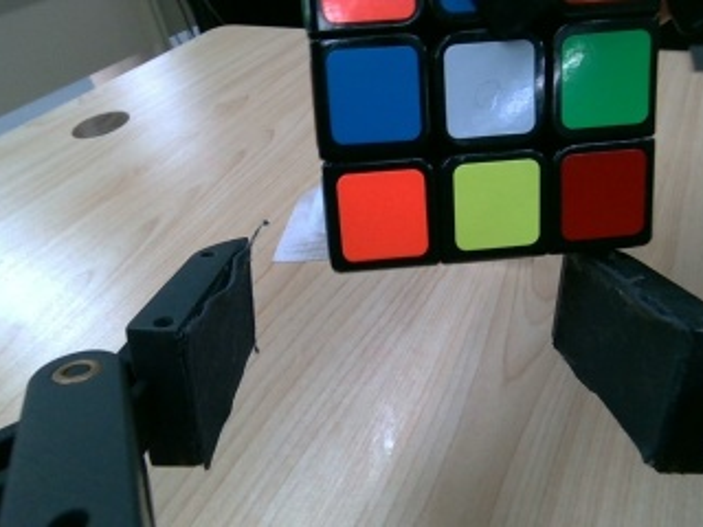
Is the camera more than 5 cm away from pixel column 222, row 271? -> Yes
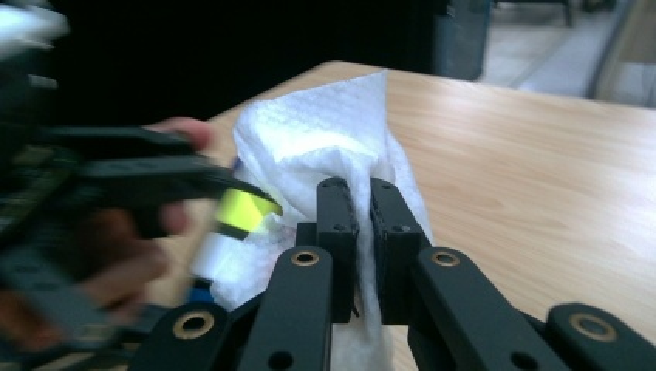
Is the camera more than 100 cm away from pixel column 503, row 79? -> Yes
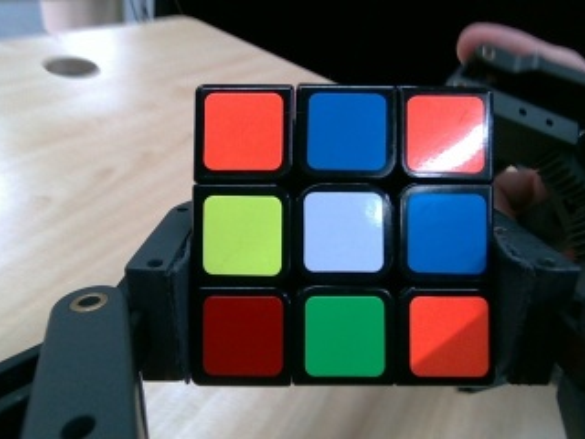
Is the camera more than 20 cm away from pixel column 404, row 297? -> No
